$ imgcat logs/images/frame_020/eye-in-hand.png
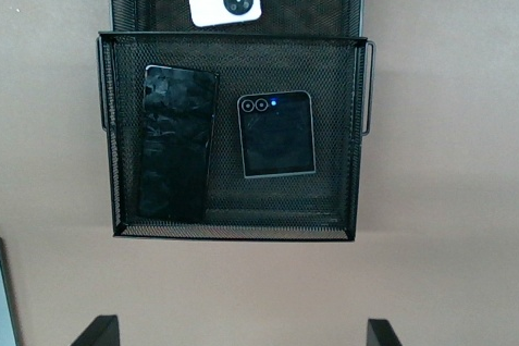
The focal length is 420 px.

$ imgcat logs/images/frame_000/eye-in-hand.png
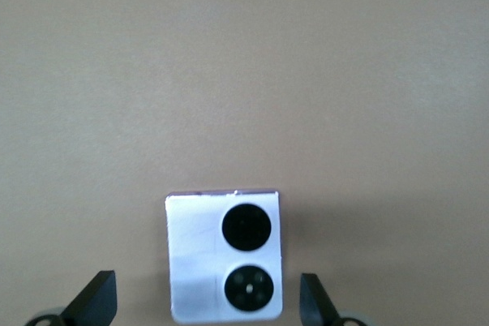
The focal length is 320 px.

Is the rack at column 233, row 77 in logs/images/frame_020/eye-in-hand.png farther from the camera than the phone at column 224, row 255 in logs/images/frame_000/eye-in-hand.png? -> Yes.
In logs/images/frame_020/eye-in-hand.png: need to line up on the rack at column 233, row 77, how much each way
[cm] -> Left 2.7 cm / up 12.6 cm.
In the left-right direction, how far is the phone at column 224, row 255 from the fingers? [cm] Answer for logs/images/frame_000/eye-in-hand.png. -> Right 0.6 cm.
